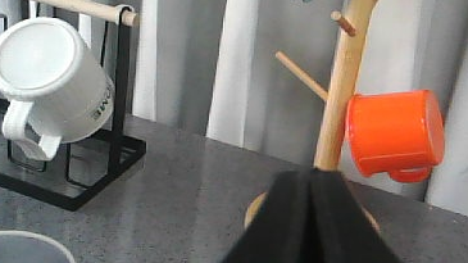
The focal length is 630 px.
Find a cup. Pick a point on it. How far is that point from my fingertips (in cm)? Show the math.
Where the fingertips would meet: at (322, 238), depth ~ 11.7 cm
Cup: at (58, 91), depth ~ 51.9 cm
Forward = object depth - fingertip depth = 51.9 - 11.7 = 40.2 cm
Right of the fingertips ~ -20.6 cm
Down from the fingertips ~ -1.0 cm
Distance = sqrt(forward**2 + right**2 + down**2) = sqrt(40.2**2 + (-20.6)**2 + (-1.0)**2) = 45.2 cm
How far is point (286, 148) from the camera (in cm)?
76.6
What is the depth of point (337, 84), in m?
0.574
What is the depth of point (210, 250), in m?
0.563
